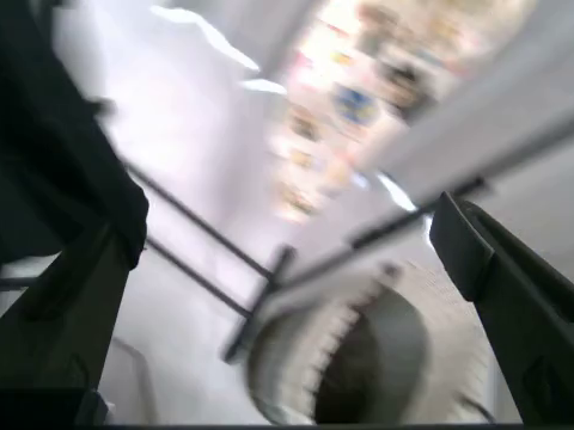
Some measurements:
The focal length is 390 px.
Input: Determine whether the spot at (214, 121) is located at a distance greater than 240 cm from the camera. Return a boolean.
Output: false
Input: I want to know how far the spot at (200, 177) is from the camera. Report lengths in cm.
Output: 119.4 cm
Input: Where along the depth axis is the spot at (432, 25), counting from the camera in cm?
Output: 41.0 cm
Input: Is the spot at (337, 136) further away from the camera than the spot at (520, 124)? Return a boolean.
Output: false
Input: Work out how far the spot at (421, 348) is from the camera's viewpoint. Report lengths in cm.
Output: 103.4 cm
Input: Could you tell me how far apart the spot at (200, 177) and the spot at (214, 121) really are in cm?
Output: 23.0 cm
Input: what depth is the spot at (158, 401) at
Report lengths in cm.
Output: 91.4 cm
